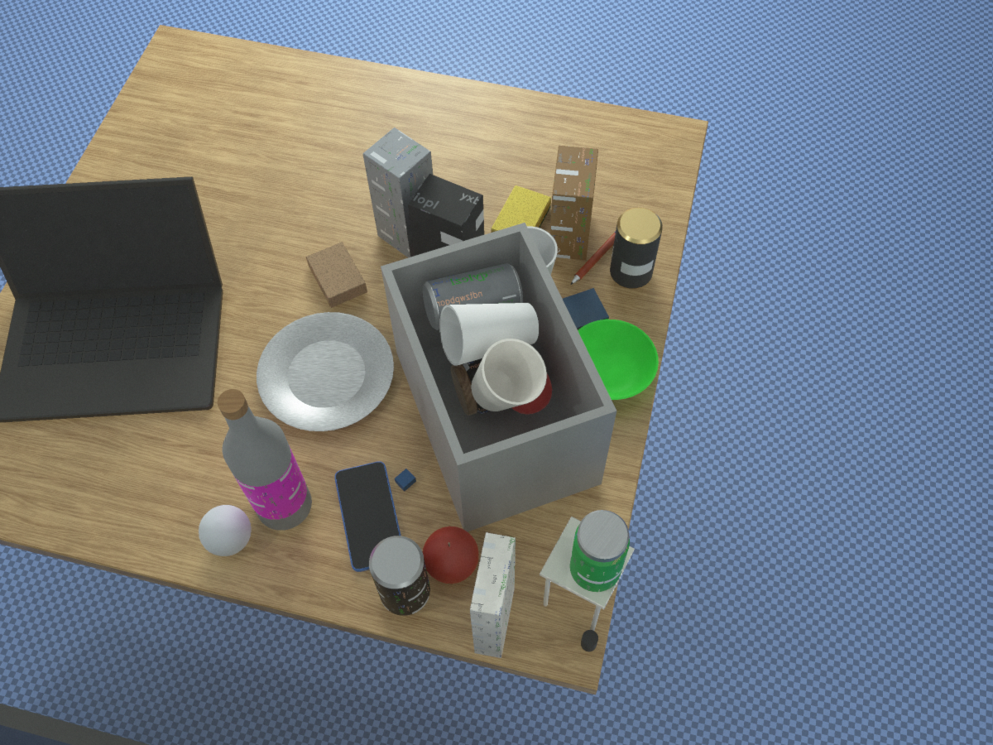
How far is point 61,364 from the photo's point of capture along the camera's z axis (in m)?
1.460

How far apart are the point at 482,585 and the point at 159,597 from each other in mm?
1088

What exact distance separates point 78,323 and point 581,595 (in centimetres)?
86.6

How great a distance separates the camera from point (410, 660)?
189.2 centimetres

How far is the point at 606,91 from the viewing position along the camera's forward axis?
8.575 ft

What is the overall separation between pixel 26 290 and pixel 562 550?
918mm

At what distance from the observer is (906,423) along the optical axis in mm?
2129

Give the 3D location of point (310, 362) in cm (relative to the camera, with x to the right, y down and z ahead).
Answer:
(-27.4, -1.5, 146.7)

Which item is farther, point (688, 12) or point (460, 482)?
point (688, 12)

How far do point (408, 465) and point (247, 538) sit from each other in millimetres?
236

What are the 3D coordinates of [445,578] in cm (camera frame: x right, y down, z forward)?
(-6.4, 26.1, 126.3)

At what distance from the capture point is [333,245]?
154.5 centimetres

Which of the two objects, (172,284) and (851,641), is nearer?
(172,284)

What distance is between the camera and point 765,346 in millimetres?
2226

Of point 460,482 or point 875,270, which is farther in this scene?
point 875,270

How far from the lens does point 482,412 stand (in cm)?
138.9

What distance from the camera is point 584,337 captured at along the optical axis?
1.464m

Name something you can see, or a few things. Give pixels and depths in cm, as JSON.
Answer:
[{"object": "laptop", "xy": [108, 300], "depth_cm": 151.4}, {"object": "phone", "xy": [366, 510], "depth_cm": 134.7}]
